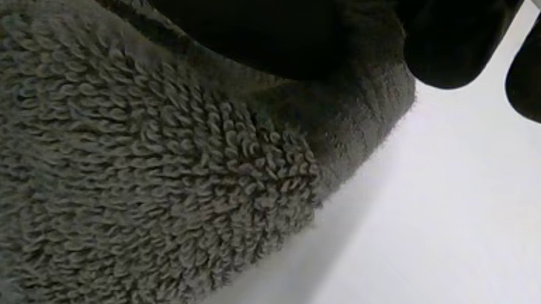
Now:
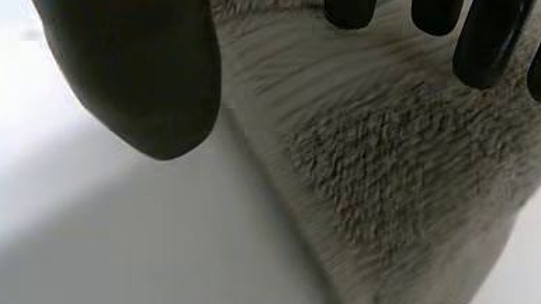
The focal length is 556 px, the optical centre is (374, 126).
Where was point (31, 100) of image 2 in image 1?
out of view
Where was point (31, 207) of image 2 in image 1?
out of view
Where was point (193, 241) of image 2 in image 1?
out of view
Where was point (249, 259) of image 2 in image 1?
out of view
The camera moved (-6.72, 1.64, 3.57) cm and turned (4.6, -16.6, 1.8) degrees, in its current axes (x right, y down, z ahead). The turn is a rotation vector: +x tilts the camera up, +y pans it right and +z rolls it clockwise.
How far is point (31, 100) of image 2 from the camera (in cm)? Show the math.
Match in image 1: out of view, so can't triangulate
Estimated depth ≈ 13.5 cm
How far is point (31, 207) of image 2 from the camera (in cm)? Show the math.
Match in image 1: out of view, so can't triangulate
Estimated depth ≈ 12.1 cm
